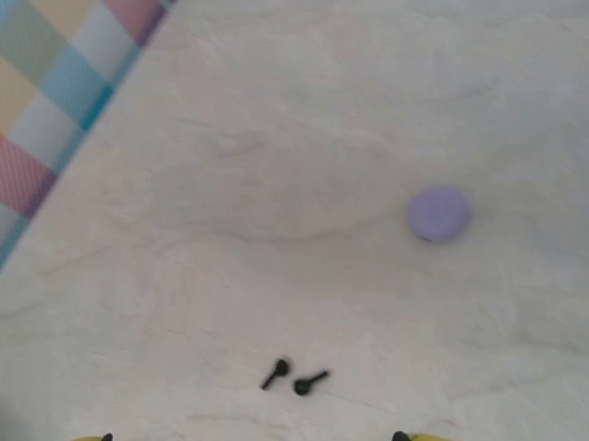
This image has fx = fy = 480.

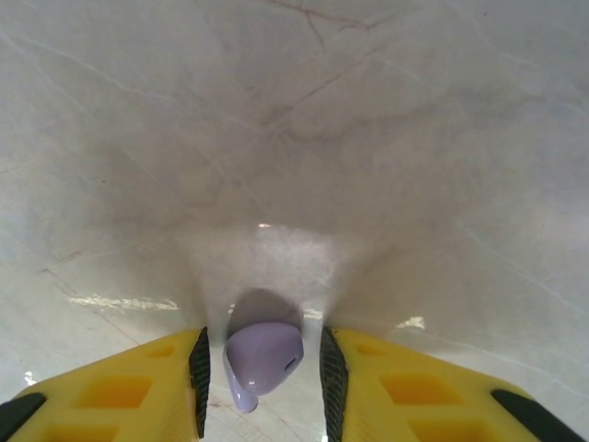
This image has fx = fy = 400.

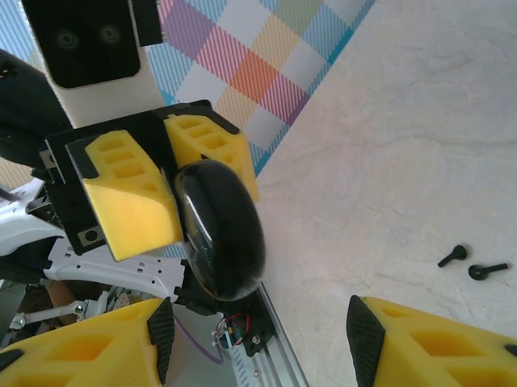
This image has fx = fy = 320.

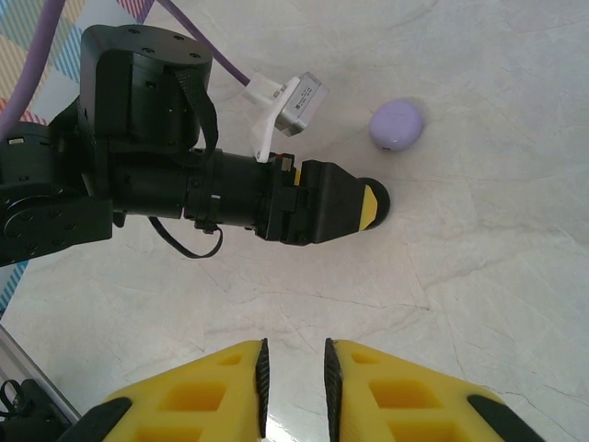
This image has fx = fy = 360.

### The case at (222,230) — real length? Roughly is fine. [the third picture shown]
Estimated 44 millimeters.

